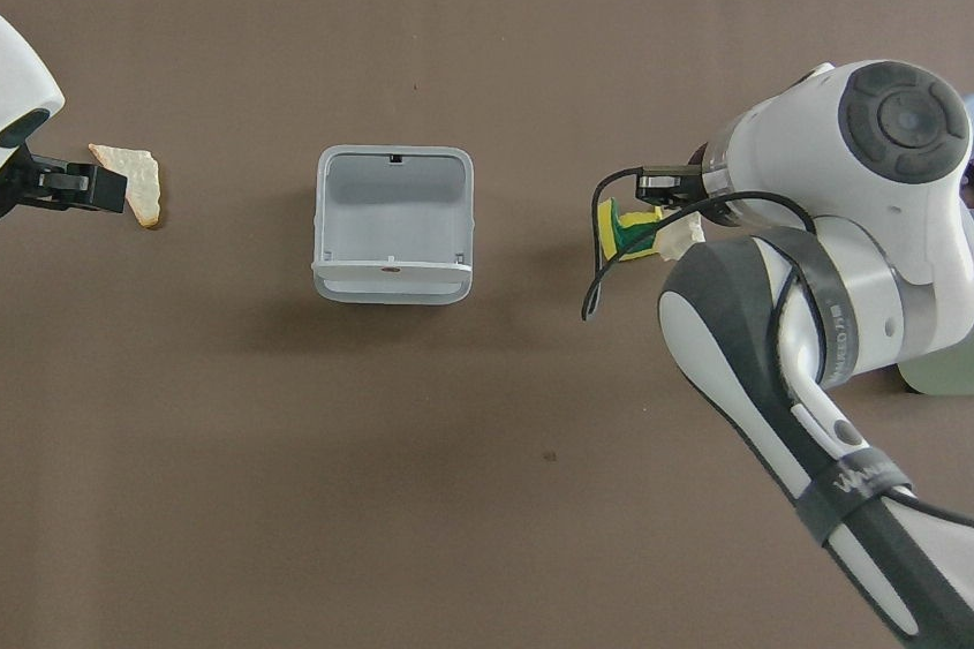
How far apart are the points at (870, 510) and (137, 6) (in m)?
0.860
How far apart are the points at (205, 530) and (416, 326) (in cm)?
30.7
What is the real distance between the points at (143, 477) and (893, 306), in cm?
71.9
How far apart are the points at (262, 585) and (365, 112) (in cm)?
52.0
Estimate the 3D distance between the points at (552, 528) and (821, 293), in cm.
49.3
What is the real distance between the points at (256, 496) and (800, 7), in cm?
83.0
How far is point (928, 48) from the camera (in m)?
0.919
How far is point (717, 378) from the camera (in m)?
0.459
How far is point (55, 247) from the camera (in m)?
0.863
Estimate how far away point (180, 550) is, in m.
0.828
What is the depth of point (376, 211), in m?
0.881
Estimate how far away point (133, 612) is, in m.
0.820
